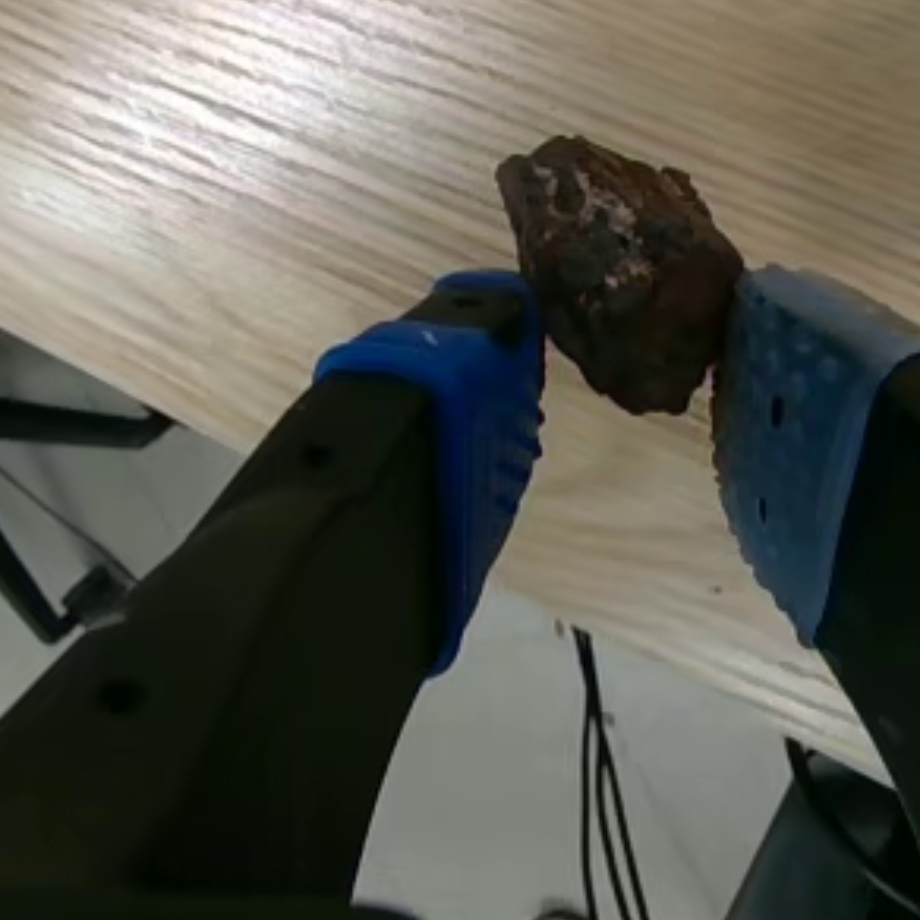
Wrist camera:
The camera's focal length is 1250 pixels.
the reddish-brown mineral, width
2.1 centimetres.
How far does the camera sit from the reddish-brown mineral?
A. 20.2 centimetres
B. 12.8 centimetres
B. 12.8 centimetres
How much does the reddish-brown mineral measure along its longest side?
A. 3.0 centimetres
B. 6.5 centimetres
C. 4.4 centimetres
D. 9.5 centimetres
A. 3.0 centimetres
